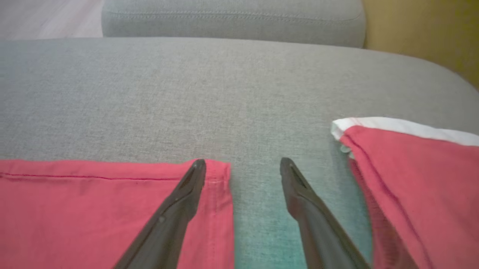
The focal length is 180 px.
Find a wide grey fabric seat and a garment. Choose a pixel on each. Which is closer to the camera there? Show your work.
Wide grey fabric seat: pixel (316, 21), depth ≈ 32.7 cm
Garment: pixel (79, 204), depth ≈ 12.8 cm
Comparison: 12.8 < 32.7
Closer: garment
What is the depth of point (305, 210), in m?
0.074
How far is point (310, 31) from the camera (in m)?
0.333
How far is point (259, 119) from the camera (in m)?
0.168
